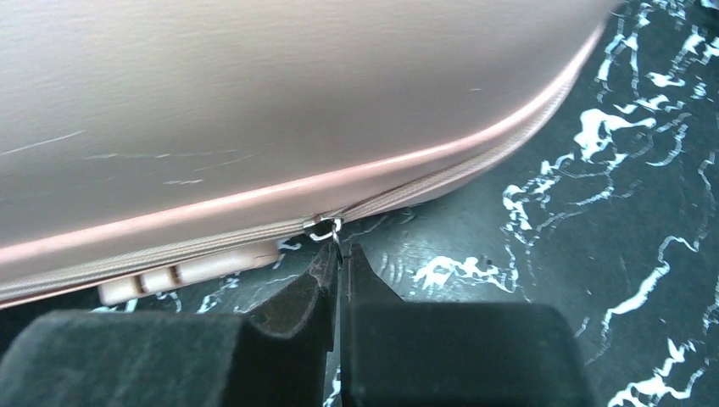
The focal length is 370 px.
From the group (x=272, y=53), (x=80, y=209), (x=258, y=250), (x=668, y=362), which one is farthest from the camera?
(x=668, y=362)

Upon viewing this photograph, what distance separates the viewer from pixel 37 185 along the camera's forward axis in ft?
0.255

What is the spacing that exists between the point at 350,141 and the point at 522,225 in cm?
18.6

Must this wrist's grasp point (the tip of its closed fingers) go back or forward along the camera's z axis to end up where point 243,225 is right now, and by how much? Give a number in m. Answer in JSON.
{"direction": "back", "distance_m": 0.029}

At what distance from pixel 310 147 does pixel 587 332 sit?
0.739 ft

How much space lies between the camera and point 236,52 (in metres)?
0.067

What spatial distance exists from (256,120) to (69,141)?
0.117 feet

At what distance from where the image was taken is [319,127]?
8.8 cm

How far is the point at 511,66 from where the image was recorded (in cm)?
8.9

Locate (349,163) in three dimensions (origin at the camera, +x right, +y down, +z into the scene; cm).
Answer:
(-0.3, -1.3, 10.5)

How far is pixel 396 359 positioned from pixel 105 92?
68 mm

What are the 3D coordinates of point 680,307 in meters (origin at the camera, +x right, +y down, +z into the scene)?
(0.201, 0.063, 0.229)

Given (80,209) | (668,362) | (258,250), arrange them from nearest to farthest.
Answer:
(80,209) → (258,250) → (668,362)

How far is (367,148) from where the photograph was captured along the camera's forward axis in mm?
101

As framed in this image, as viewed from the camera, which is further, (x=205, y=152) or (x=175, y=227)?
(x=175, y=227)

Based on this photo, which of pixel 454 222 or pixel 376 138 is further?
pixel 454 222

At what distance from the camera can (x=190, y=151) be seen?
0.269ft

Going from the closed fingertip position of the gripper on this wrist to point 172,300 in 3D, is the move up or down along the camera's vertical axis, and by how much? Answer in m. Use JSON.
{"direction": "down", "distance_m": 0.044}

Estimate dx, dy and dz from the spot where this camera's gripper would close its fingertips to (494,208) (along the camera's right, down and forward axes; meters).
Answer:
(0.098, -0.017, 0.096)

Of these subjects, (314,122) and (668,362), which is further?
(668,362)

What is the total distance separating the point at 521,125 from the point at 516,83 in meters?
0.022

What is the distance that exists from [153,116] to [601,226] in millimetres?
263

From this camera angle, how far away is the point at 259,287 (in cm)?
24.2

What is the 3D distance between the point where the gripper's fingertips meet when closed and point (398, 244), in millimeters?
100

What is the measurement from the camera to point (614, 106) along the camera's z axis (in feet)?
0.840

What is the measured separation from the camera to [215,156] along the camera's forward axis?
3.39 inches

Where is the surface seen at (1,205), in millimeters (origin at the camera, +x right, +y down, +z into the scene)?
(-80, 0, 81)
